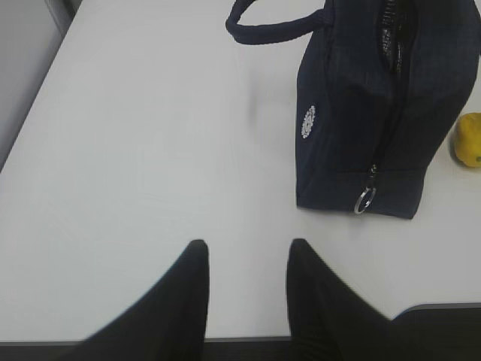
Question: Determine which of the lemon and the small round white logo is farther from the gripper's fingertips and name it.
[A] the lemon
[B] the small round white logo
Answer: [A]

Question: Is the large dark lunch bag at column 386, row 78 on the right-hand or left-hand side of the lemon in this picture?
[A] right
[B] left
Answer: [B]

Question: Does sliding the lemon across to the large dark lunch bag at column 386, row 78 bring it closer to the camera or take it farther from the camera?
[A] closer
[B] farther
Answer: [A]

